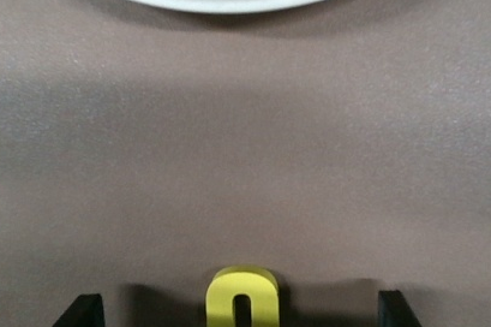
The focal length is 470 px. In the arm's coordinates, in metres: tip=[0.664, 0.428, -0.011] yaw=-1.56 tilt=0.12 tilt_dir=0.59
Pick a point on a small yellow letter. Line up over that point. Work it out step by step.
Small yellow letter: at (243, 284)
Where the gripper would land: (241, 298)
Gap right in the picture ≈ 0.002 m
Gap up in the picture ≈ 0.010 m
Picture right, in the arm's axes = (cos(yaw), sin(yaw)) = (cos(-1.56), sin(-1.56)) = (0.011, -1.000)
Picture up, in the arm's axes = (-sin(yaw), cos(yaw)) = (1.000, 0.011)
Move = gap right × picture right + gap up × picture up = 0.002 × (0.011, -1.000) + 0.010 × (1.000, 0.011) = (0.010, -0.002) m
New position = tip + move = (0.664, 0.428) + (0.010, -0.002) = (0.674, 0.426) m
Length of the move = √(0.010² + (-0.002)²) = 0.010 m
Lined up before moving (within 0.02 m)? 0.010 < 0.02, so yes
